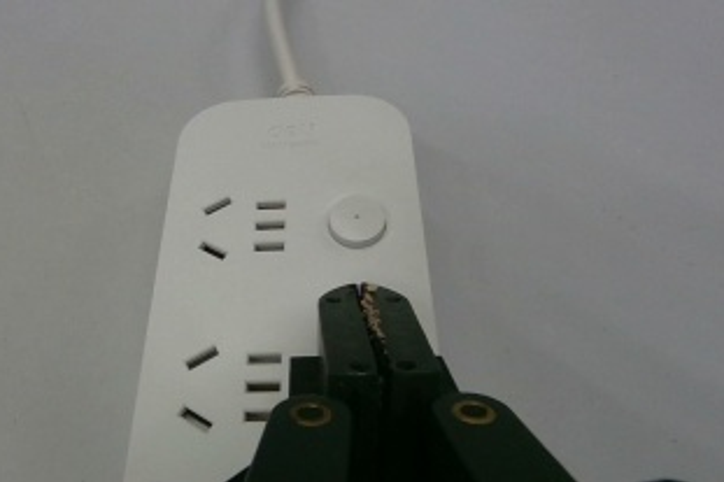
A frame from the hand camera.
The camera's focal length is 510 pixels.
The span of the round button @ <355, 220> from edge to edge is 1.4 centimetres.
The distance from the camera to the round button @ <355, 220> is 12.3 centimetres.
